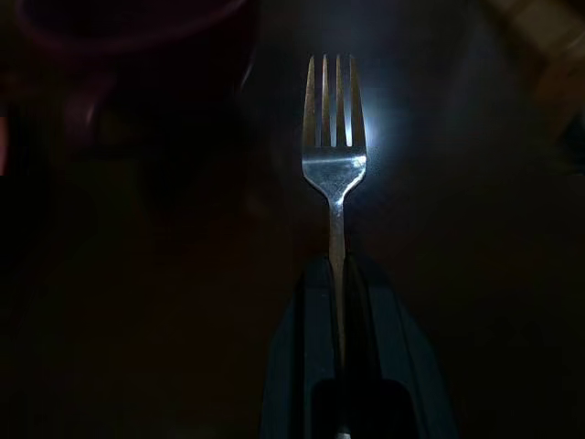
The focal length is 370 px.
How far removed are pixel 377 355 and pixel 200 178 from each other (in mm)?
127

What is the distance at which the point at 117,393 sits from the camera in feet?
0.410

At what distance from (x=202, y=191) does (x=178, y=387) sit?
83mm

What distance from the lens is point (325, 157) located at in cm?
13.6

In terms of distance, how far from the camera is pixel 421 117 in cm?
19.2

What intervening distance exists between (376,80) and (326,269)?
14.9cm

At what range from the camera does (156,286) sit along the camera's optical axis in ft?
0.478

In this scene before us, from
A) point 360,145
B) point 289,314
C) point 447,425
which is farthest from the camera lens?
point 360,145

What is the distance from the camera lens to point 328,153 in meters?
0.137

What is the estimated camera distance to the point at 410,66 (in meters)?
0.215

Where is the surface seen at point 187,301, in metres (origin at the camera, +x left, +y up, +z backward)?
(0.041, -0.033, -0.142)

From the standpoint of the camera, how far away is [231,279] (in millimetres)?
146

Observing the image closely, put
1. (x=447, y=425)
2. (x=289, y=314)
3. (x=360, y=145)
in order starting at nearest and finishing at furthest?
(x=447, y=425) → (x=289, y=314) → (x=360, y=145)

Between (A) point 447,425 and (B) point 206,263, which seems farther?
(B) point 206,263

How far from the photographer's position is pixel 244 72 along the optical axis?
16.9 cm

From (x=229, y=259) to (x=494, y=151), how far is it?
0.439ft

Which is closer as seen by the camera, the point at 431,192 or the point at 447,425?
the point at 447,425

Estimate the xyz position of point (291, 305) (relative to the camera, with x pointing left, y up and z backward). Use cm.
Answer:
(0.1, -2.1, -8.5)

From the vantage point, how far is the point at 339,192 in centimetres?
12.9

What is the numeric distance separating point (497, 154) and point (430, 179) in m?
0.038

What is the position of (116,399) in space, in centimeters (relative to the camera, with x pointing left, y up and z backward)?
(6.0, -6.2, -12.4)

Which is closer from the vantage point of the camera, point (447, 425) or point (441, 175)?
point (447, 425)

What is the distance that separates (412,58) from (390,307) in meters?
0.184
